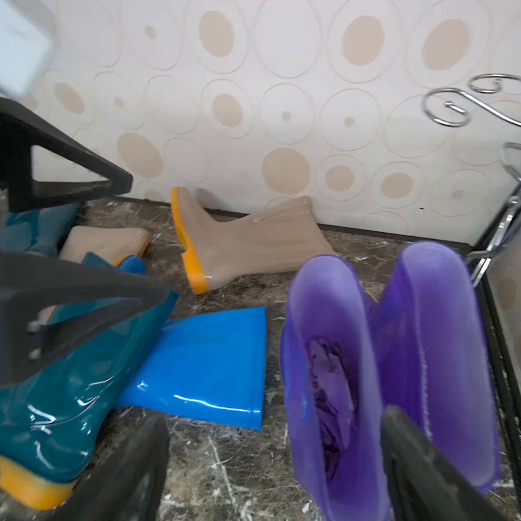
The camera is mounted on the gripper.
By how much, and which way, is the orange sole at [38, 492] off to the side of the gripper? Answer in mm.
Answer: 269 mm left to line up with the orange sole at [38, 492].
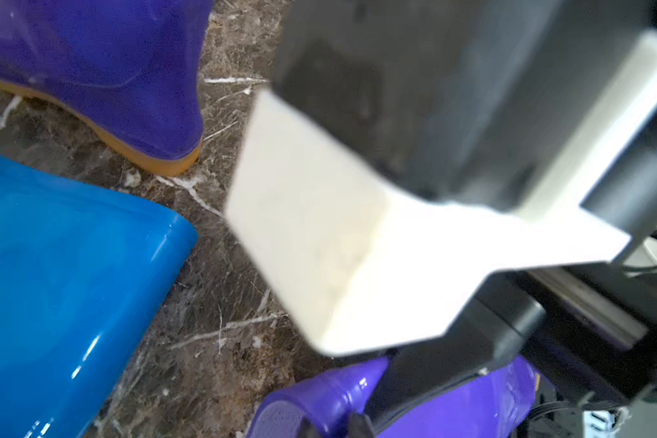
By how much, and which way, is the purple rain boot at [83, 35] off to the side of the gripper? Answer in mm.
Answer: 131 mm left to line up with the purple rain boot at [83, 35].
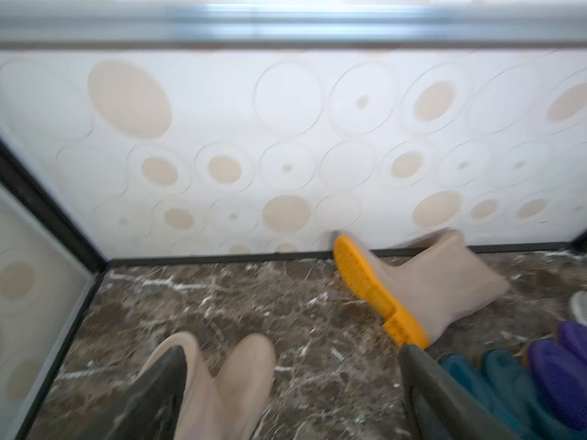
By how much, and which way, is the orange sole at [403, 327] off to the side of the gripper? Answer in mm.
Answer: 189 mm right to line up with the orange sole at [403, 327].
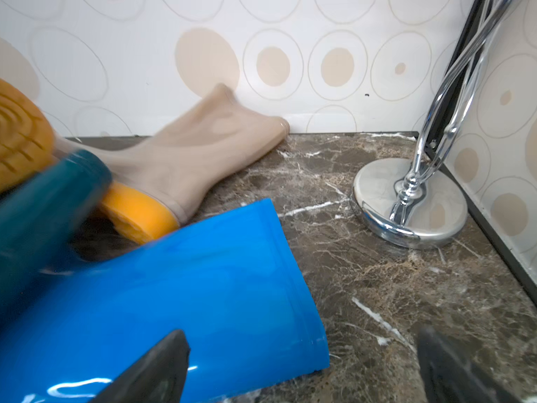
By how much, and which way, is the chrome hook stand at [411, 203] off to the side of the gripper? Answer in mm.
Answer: 135 mm right to line up with the chrome hook stand at [411, 203].
